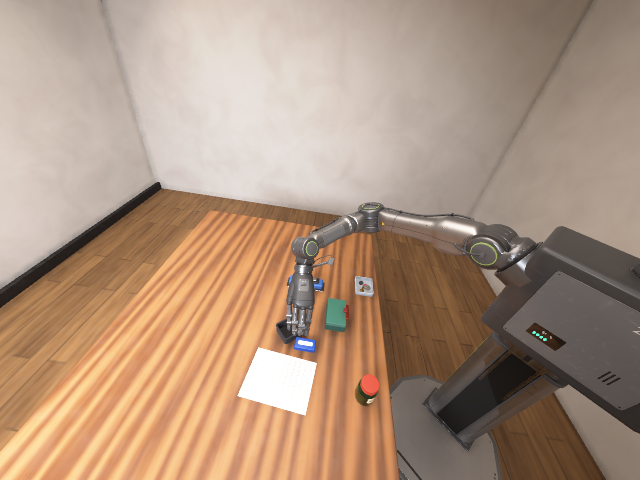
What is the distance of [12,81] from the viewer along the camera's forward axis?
1695mm

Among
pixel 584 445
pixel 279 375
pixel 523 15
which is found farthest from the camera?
pixel 523 15

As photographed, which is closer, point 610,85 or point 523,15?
point 610,85

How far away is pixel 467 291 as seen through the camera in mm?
2448

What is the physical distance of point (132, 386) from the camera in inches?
33.19

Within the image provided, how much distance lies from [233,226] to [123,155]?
205.6cm

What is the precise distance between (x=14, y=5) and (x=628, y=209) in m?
4.074

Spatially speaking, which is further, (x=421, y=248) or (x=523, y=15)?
(x=421, y=248)

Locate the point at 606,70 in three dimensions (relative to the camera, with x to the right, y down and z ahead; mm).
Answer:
(1986, -1175, 1739)

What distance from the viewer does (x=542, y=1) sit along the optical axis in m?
1.943

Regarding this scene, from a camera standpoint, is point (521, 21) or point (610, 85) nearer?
point (610, 85)

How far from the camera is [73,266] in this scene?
2120 millimetres

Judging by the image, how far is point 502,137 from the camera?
2.542 m

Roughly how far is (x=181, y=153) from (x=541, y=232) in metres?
3.700

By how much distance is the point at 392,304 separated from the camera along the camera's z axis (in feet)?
7.244

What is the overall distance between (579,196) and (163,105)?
3791mm

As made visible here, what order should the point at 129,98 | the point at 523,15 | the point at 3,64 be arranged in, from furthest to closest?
the point at 129,98 → the point at 523,15 → the point at 3,64

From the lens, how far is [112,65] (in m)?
2.399

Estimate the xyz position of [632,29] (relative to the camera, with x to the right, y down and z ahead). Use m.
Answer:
(2.013, -1.356, 1.617)

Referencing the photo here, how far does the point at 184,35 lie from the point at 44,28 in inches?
37.54

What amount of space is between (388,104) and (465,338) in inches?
87.59

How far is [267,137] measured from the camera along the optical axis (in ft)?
9.066

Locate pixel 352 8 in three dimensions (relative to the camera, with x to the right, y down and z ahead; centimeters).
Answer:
(26.8, -190.9, 207.0)
